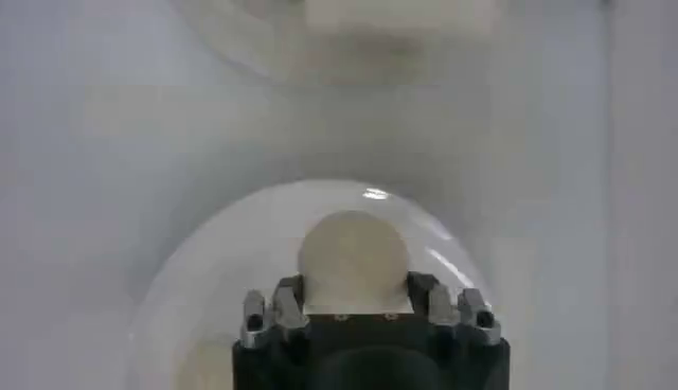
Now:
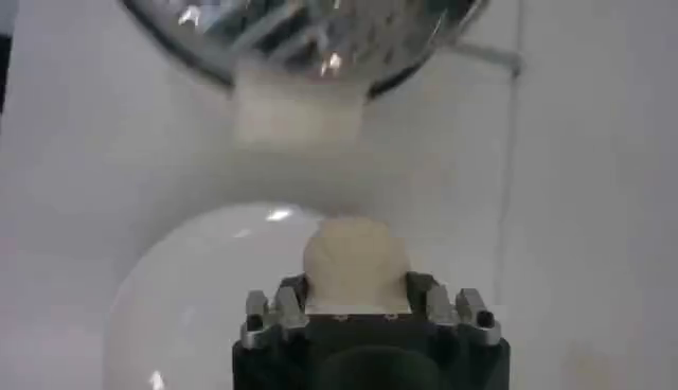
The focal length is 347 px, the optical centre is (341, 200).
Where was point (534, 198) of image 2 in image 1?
[646, 155]
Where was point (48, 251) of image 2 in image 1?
[44, 266]
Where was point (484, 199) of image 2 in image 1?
[584, 161]
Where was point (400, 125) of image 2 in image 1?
[473, 74]
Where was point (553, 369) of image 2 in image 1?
out of view
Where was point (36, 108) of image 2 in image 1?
[16, 83]
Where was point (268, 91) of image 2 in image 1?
out of view
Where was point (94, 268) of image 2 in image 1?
[105, 284]
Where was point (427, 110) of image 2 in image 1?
[504, 54]
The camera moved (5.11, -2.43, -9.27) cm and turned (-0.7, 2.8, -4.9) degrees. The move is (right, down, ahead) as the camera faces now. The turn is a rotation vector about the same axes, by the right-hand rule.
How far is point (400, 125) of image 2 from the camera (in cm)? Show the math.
Match in image 1: (473, 74)
Lens distortion: small
Without the rotation = (473, 74) rotated by (0.7, -2.8, 4.9) degrees = (465, 82)
Shift in x = 465 - 400 = 65 px
Pixels from centre = 465 - 341 = 124 px
Depth = (focal length · move right - pixels from centre · move ahead) / shift = (347 · 5.11 - 124 · (-9.27)) / 65 = (1773.17 - (-1149.48)) / 65 = 2922.65 / 65 = 45.0 cm
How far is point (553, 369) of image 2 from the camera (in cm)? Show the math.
Match in image 1: out of view, so can't triangulate
Depth by eye ≈ 49.9 cm
